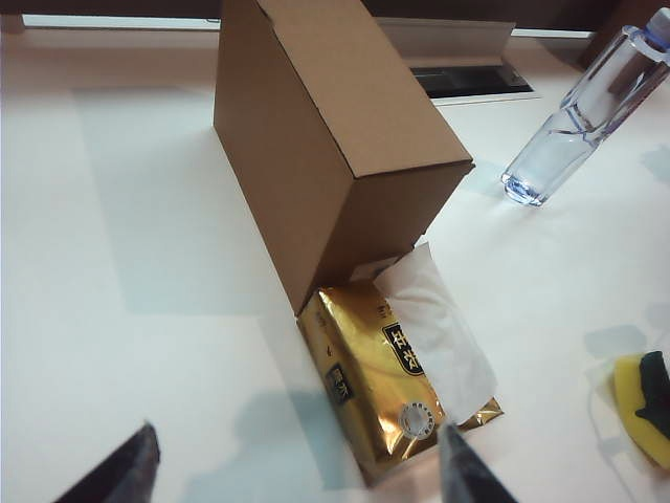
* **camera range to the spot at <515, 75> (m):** 0.780
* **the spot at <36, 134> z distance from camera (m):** 0.426
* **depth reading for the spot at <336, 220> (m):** 0.297
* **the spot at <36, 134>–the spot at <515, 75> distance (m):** 0.683
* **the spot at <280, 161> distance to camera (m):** 0.359
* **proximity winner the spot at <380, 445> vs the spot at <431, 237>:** spot at <380, 445>
